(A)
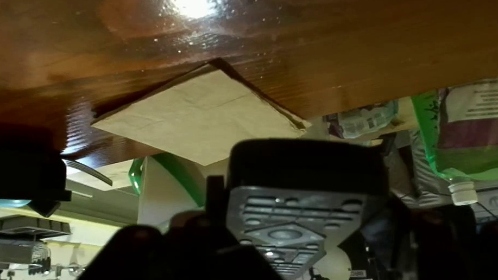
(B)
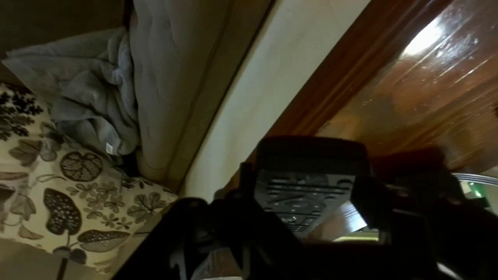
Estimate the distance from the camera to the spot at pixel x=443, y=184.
0.292 m

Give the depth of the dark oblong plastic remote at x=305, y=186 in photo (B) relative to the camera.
0.156 m

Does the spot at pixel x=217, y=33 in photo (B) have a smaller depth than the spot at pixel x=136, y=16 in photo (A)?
no

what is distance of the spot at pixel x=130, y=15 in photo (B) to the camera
0.801 m

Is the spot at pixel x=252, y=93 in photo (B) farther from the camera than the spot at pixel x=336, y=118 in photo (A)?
no

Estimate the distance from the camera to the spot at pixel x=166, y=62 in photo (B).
0.645 m

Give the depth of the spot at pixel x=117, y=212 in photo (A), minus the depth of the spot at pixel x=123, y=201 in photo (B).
0.693 m

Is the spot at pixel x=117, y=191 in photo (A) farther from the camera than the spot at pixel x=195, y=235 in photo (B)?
yes

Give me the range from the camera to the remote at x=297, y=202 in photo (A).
0.134 m

